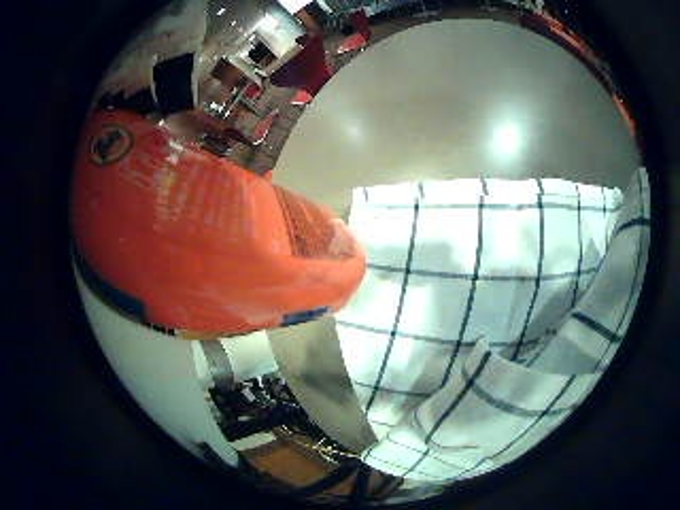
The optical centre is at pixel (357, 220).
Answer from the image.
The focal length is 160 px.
The distance from the camera to the point at (247, 158) is 2.225 m.
From where the picture was taken, the point at (336, 128) is about 0.234 m away.
Between the point at (470, 228) and the point at (283, 154), the one closer to the camera is the point at (470, 228).
Between the point at (398, 96) and the point at (487, 166), the more distant from the lens is the point at (398, 96).
Along the camera's viewing axis, the point at (462, 164) is 0.133 m out.
The 3D distance between the point at (336, 128) and the point at (462, 164) comes to 0.190 m.
The estimated distance from the point at (398, 96) to the point at (283, 154) is 0.236 m.
